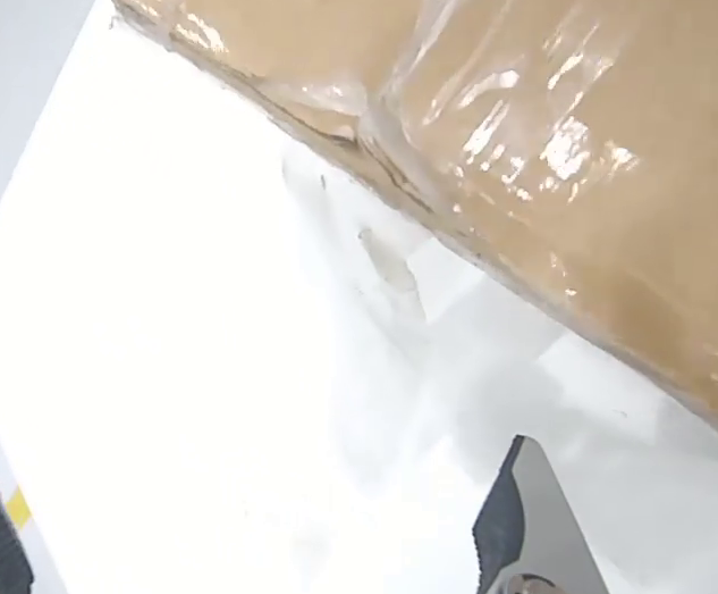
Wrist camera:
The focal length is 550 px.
<question>Judging by depth only, is the point at (195, 286) nearer to the viewer than the point at (453, 18)?</question>
<answer>no</answer>
<question>So is the point at (377, 460) further from the camera than 9 inches, would you say?</question>
<answer>yes</answer>
<question>Which is farther out, the point at (662, 145) or the point at (415, 366)? Answer in a sentence.</question>
<answer>The point at (415, 366) is further.</answer>
<question>what is distance of the point at (106, 569) to the camera
Use inches. Tell me briefly.</question>
<answer>14.5 inches or so.</answer>
<question>How far into the scene is the point at (466, 320), counting from the camera (inches)? Tell me briefly.</question>
<answer>Approximately 11.2 inches.</answer>
<question>Based on this photo, what's the distance between the point at (453, 18) and the point at (466, 320) (inches)? Tell me briefly.</question>
<answer>roughly 7.4 inches</answer>
<question>dist the point at (662, 145) to the point at (195, 286) (inches)? Tell me briefly.</question>
<answer>Looks like 12.1 inches.</answer>
